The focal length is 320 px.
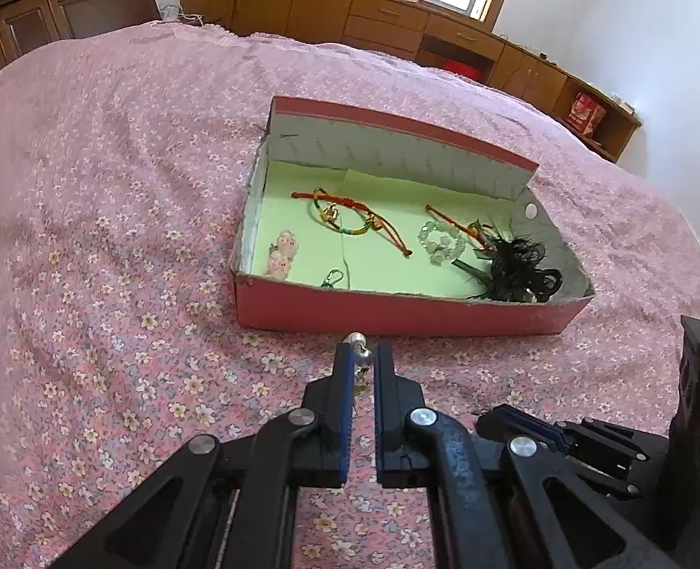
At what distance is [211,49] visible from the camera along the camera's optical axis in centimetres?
60.7

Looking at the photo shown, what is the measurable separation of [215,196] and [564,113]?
2.343 meters

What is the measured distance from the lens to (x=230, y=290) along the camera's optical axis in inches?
7.37

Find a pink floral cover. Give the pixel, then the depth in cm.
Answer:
(105, 255), 17.8 cm

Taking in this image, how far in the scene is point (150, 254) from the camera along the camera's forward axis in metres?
0.188

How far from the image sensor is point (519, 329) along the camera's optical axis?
21.6 centimetres

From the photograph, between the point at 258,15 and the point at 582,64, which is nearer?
the point at 258,15

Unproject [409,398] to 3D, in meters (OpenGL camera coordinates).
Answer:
(0.017, -0.032, -0.087)

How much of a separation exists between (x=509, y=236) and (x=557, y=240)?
59 mm

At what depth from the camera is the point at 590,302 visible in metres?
0.270

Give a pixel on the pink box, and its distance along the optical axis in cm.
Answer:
(398, 313), 17.6 cm

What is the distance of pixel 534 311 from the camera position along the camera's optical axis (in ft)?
0.635

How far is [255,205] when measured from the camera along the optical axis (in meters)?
0.227

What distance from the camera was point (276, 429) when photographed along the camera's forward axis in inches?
2.84

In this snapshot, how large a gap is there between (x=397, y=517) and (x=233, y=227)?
8.24 inches

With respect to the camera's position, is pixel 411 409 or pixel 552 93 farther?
pixel 552 93

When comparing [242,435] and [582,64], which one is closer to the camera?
[242,435]

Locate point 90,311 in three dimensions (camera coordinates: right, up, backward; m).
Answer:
(-0.159, -0.018, -0.151)

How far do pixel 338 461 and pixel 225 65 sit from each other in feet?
1.976
